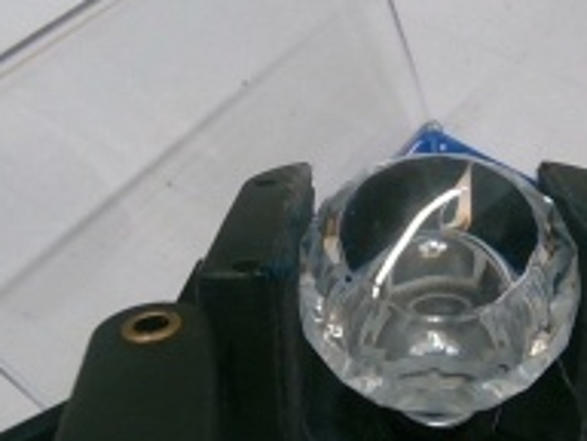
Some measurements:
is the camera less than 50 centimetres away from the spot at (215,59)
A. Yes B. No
A.
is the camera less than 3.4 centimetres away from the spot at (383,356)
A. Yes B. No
B.
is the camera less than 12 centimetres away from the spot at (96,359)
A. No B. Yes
B.
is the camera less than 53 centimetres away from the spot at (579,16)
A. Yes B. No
A.
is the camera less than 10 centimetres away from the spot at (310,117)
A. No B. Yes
A.
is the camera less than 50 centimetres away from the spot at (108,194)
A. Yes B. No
A.
